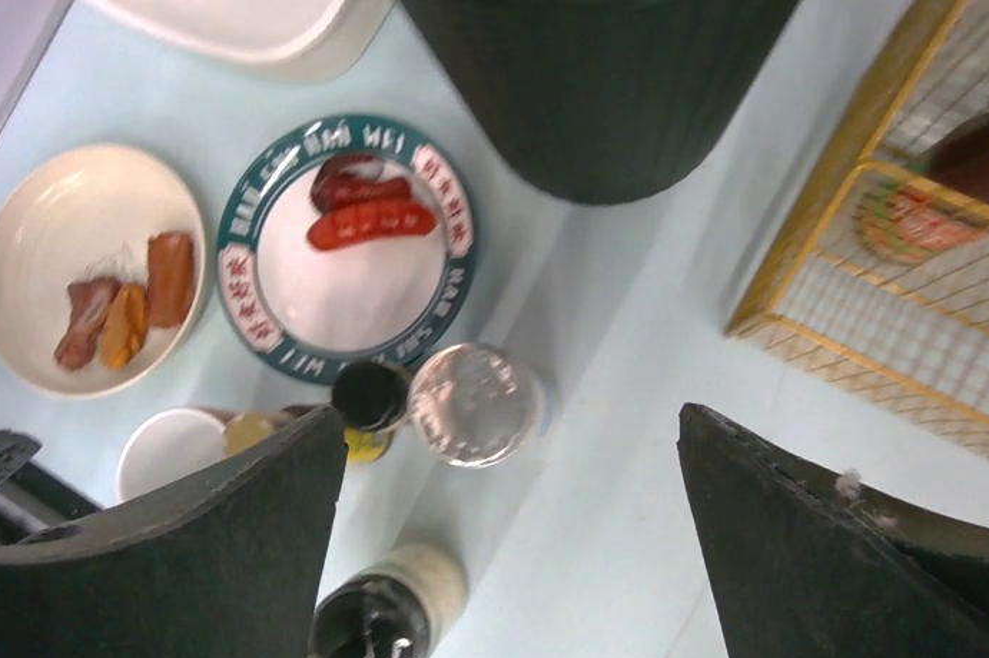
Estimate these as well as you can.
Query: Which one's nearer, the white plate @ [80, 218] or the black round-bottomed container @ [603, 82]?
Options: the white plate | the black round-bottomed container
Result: the black round-bottomed container
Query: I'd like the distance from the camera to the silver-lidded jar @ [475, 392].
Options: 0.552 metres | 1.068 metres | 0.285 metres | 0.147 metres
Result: 0.285 metres
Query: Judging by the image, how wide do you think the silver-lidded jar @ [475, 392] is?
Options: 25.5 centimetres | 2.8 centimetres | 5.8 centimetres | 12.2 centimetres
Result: 5.8 centimetres
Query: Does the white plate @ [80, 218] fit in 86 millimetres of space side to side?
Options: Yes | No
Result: No
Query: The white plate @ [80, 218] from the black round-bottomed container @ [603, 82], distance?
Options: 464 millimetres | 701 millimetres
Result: 464 millimetres
